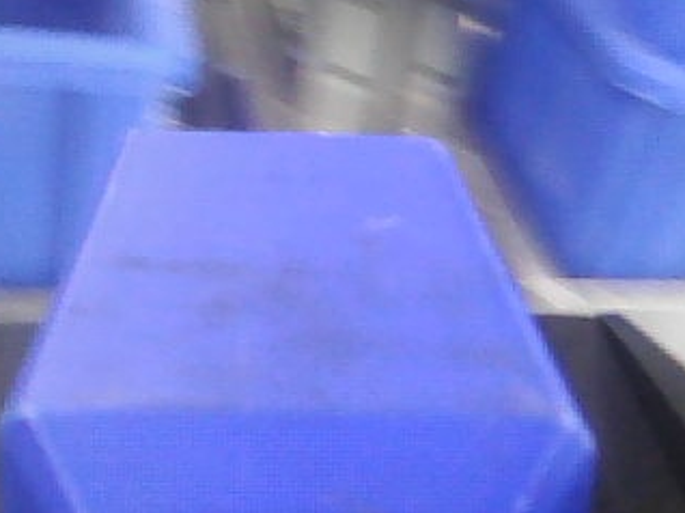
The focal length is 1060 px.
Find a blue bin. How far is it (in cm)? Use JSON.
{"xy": [296, 432], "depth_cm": 7.4}
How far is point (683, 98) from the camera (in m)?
0.537
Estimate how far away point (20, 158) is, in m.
0.493
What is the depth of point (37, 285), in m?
0.536
